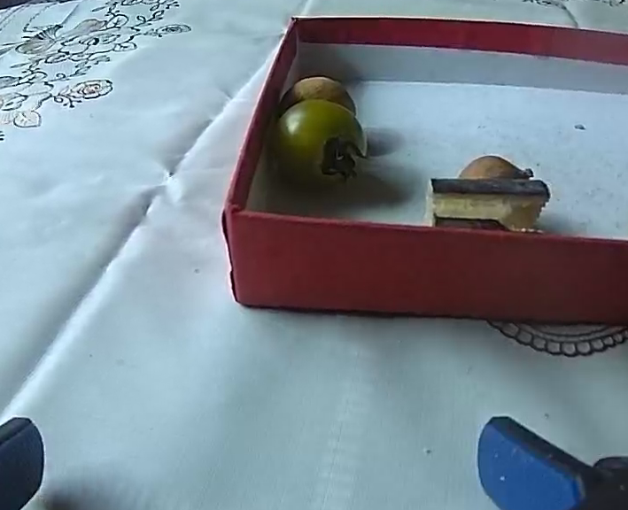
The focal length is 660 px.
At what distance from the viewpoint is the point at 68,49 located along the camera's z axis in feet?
1.38

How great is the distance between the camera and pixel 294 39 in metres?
0.32

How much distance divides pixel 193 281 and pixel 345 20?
0.18 meters

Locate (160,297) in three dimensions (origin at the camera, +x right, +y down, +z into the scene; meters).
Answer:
(-0.048, 0.014, 0.205)

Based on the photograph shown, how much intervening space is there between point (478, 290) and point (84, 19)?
1.374 feet

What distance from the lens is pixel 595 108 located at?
0.31m

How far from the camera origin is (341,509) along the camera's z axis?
142mm

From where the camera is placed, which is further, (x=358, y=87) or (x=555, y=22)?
(x=555, y=22)

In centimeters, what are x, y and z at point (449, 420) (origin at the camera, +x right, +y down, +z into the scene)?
(3.5, 4.2, 16.3)

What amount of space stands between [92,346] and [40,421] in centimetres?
3.1

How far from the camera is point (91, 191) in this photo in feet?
0.85

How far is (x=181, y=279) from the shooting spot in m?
0.21

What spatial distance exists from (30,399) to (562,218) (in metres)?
0.19

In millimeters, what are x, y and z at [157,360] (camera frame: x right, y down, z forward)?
(-44, 30, 183)

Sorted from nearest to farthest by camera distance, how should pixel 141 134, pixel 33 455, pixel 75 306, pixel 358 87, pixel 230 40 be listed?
pixel 33 455 → pixel 75 306 → pixel 141 134 → pixel 358 87 → pixel 230 40

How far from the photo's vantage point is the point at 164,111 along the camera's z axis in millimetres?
319

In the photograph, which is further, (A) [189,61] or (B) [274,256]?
(A) [189,61]

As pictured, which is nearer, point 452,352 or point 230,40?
point 452,352

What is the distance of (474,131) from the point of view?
28.6cm

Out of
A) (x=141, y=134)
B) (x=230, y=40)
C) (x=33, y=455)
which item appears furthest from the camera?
(x=230, y=40)

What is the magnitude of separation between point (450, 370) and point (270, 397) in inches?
1.96

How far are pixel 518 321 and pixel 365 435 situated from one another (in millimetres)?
63

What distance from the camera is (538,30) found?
1.039 feet
